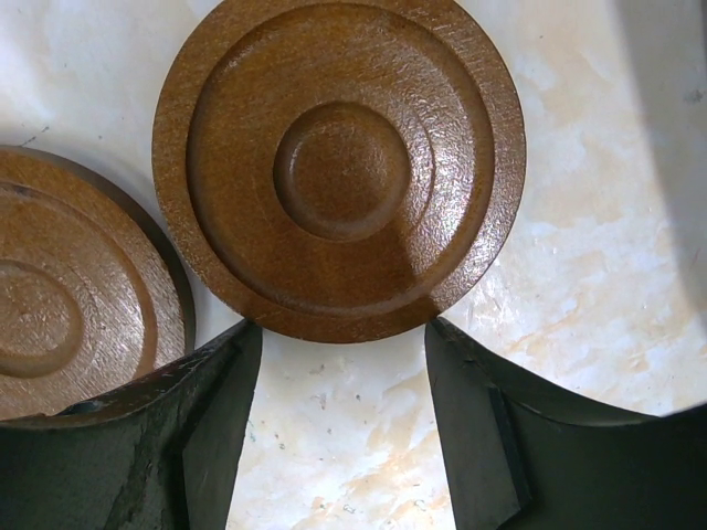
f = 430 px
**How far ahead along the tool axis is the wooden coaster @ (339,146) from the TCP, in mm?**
31 millimetres

